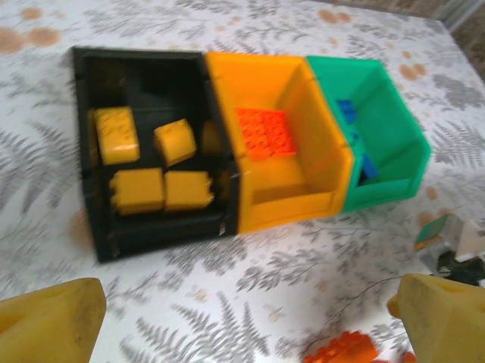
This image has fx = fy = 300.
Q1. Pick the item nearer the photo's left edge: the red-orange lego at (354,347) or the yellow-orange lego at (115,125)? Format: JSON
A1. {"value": "the yellow-orange lego"}

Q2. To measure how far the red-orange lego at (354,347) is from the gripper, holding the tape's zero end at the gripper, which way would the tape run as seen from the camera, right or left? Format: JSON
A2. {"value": "right"}

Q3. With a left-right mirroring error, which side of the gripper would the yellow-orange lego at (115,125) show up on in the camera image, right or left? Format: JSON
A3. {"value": "right"}

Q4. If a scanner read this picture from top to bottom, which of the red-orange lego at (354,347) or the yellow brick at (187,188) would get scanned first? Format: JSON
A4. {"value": "the yellow brick"}

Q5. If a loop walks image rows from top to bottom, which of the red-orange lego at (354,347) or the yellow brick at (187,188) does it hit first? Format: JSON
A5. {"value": "the yellow brick"}

